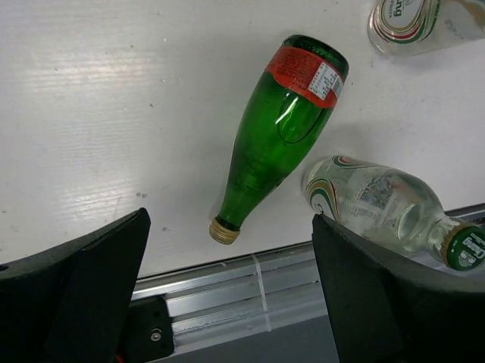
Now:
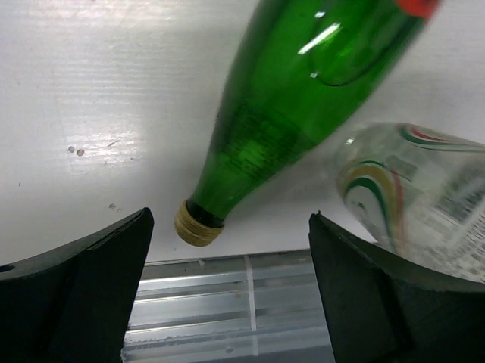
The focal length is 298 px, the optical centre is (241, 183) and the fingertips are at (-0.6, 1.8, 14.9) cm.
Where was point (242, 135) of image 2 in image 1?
[243, 172]
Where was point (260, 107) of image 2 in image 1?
[251, 155]
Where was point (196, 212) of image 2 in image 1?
[222, 223]
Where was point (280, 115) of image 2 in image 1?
[264, 158]
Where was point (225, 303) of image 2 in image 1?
[243, 291]
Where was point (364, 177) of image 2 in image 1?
[318, 188]
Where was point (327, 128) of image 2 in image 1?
[294, 164]
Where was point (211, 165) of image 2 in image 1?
[229, 192]
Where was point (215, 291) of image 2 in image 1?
[235, 283]
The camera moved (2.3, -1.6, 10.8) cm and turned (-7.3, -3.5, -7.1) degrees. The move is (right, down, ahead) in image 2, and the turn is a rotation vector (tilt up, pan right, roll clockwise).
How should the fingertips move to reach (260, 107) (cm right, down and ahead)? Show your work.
Same point in image 1: (251, 155)
Lens distortion: small, but the parallax is too slight for a reliable depth
Depth by eye ~ 13.2 cm
Right of the camera = (x - centre x) * depth / focal length = (260 - 241) * 13.2 / 298 = 0.8 cm
Down from the camera = (y - centre y) * depth / focal length = (107 - 183) * 13.2 / 298 = -3.4 cm
From the fingertips = (right, down, depth) - fingertips = (0.8, -3.4, 13.2) - (-0.6, 1.8, 14.9) = (1.4, -5.2, -1.7) cm
Between the fingers? no
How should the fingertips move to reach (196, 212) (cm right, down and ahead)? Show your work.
Same point in image 1: (222, 223)
Lens distortion: small
Corrected for the turn = (222, 223) rotated by (7.3, 3.5, 7.1) degrees = (238, 183)
Parallax in x = 238 - 196 = 42 px
Pixels from centre = 238 - 241 = -3 px
Depth = (focal length * move right - pixels from centre * move ahead) / parallax = (298 * 2.3 - (-3) * 10.8) / 42 = (685.4 - (-32.4)) / 42 = 717.8 / 42 = 17.1 cm
Right of the camera = (x - centre x) * depth / focal length = (196 - 241) * 17.1 / 298 = -2.6 cm
Down from the camera = (y - centre y) * depth / focal length = (212 - 183) * 17.1 / 298 = 1.7 cm
From the fingertips = (right, down, depth) - fingertips = (-2.6, 1.7, 17.1) - (-0.6, 1.8, 14.9) = (-2.0, -0.1, 2.2) cm
Between the fingers? maybe
